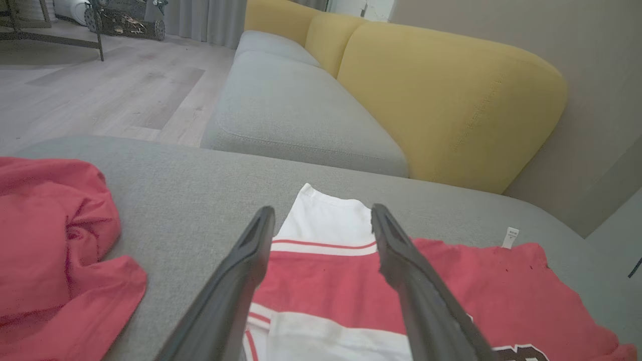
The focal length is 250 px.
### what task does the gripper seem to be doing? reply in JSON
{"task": "handling cloth, possibly picking up or folding a garment", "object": "red and white fabric", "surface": "grey upholstered seat"}

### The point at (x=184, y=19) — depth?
About 285cm.

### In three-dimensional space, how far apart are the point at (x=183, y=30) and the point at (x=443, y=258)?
About 380cm.

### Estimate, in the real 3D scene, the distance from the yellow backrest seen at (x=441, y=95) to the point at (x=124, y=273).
About 77cm.

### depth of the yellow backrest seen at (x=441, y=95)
About 68cm.

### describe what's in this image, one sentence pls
A two-finger gripper is held over red and white fabric on a grey upholstered surface, with more red cloth at the left and a grey and yellow sofa behind.

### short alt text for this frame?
Gripper above red and white clothing

